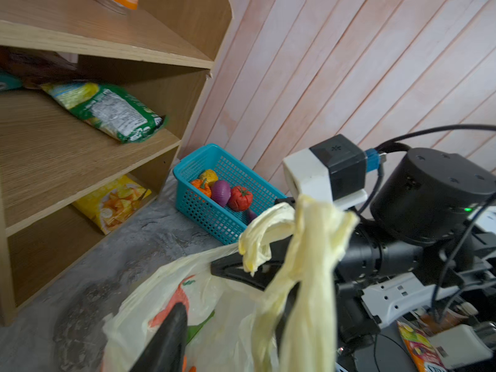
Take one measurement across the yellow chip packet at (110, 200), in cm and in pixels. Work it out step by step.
True size ≈ 11.0 cm
Opposite edges: (91, 219), (132, 180)
Apparent size = √((132 - 91)² + (219 - 180)²) = 57 px
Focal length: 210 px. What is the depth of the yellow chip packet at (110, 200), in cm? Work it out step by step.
Distance from the camera = focal length · true size / apparent size = 210 · 11.0 / 57 = 40.5 cm
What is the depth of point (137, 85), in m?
0.409
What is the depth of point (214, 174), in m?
0.647
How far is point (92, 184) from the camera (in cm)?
25.0
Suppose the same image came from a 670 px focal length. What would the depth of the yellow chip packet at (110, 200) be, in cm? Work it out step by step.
Distance from the camera = focal length · true size / apparent size = 670 · 11.0 / 57 = 129.3 cm
